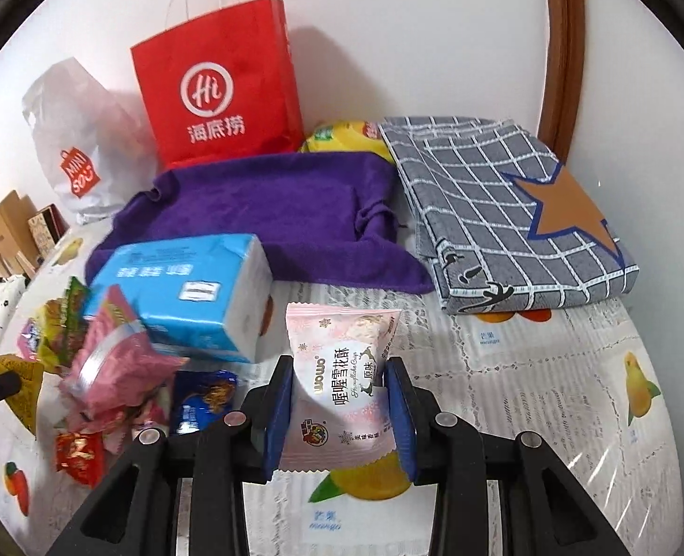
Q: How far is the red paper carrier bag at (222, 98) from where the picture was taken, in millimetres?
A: About 316 mm.
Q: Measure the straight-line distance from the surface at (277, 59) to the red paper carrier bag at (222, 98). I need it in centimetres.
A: About 9.3 cm apart.
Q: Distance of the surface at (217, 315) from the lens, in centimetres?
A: About 15.8 cm from the camera.
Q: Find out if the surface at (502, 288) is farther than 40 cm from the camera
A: No.
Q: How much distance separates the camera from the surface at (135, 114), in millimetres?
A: 358 mm from the camera.
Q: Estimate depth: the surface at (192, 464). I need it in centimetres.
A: Roughly 6.0 cm from the viewpoint.
